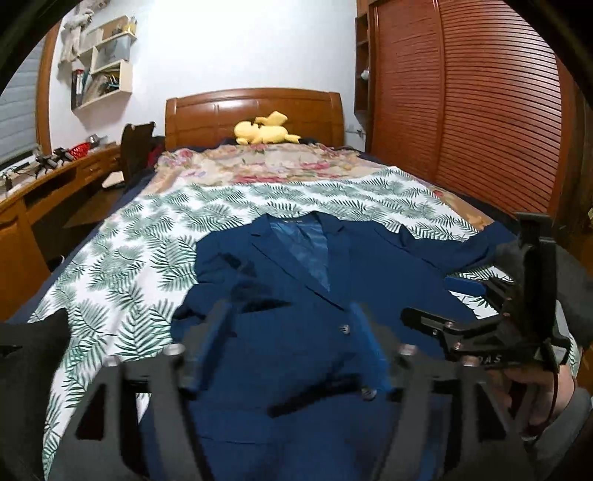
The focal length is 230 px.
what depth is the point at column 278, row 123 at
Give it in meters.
The depth is 1.412 meters.
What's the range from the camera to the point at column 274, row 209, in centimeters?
Its depth is about 62.2 centimeters.
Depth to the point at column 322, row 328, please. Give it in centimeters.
Depth: 28.4 centimeters.
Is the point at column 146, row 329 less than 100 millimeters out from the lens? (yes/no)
No
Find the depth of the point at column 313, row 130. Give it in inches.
The depth is 62.5 inches.
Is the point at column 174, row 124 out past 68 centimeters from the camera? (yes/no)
Yes
